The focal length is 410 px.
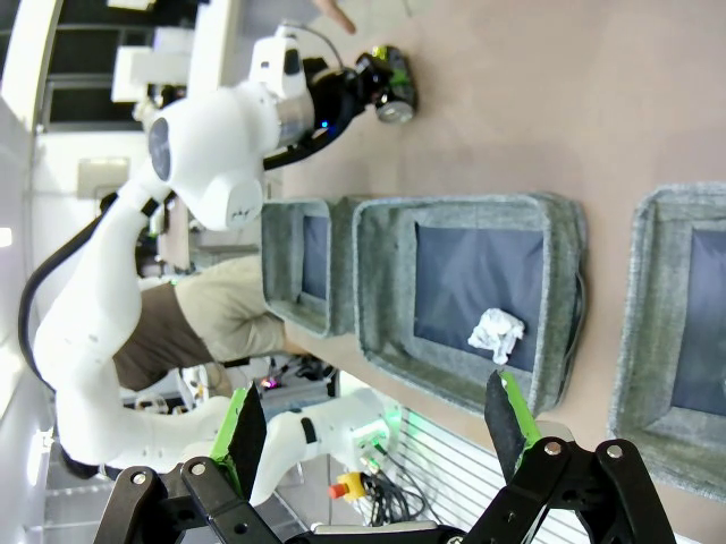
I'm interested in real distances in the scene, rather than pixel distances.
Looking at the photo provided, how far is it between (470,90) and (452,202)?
163 mm

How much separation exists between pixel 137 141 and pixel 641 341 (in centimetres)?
617.2

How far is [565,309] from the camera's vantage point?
1.170 ft

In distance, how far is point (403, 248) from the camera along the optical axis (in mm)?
581

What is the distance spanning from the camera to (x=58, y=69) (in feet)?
13.508

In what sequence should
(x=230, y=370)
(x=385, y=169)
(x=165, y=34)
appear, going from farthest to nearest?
(x=165, y=34), (x=230, y=370), (x=385, y=169)

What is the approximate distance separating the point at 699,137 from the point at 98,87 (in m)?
6.374

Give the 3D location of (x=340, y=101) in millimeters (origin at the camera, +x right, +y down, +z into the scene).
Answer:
(-23, -217, 473)

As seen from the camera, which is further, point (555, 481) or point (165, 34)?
point (165, 34)

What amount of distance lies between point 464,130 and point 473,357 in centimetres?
28.3

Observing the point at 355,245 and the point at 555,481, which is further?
the point at 355,245

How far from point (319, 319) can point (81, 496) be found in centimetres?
388.5

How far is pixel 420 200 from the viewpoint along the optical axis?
44.5cm

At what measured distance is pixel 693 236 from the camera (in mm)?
267

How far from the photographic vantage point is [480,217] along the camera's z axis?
1.534 feet

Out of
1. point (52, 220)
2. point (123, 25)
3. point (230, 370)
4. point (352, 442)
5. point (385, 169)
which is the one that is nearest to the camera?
point (385, 169)

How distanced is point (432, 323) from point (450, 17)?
0.422 metres

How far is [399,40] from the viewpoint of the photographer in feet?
1.849

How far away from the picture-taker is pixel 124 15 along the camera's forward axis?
4.184m

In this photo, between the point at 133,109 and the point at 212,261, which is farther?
the point at 133,109

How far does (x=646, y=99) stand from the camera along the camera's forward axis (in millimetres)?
292

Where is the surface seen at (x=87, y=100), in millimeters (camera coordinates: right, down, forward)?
(-3814, -2533, 4553)

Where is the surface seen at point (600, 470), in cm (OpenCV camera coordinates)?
(6.2, 4.9, 8.7)
